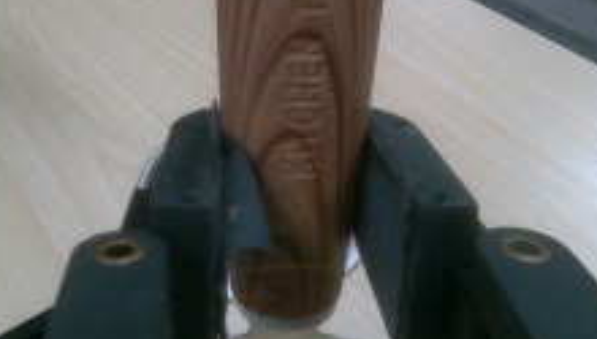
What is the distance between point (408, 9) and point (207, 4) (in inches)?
6.87

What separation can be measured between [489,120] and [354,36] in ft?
1.20

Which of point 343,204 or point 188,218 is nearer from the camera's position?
point 188,218

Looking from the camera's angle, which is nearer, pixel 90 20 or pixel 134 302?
pixel 134 302

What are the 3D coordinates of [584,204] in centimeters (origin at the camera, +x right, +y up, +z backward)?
(17.3, -2.0, -38.2)

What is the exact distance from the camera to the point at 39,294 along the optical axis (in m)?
0.31

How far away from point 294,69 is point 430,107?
0.36m

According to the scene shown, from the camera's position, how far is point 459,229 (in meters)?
0.08

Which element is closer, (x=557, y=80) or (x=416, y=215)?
(x=416, y=215)

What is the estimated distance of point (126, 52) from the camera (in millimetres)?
449

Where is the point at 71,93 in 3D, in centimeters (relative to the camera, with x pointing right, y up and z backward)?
(-16.6, 5.5, -41.4)

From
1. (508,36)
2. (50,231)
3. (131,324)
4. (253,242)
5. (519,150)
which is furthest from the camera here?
(508,36)

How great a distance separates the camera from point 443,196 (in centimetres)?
7.9

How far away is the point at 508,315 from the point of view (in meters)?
0.07

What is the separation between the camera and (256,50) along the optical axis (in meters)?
0.08

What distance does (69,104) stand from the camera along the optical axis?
407mm

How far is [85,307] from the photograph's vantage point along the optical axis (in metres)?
0.06

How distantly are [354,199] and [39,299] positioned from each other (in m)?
0.27

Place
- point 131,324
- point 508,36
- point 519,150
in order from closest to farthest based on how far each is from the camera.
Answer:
point 131,324 → point 519,150 → point 508,36

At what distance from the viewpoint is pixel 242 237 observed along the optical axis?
0.268 ft

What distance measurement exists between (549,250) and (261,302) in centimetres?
4.8

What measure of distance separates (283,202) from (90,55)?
0.40 meters

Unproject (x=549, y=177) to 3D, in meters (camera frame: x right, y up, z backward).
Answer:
(0.158, -0.004, -0.394)
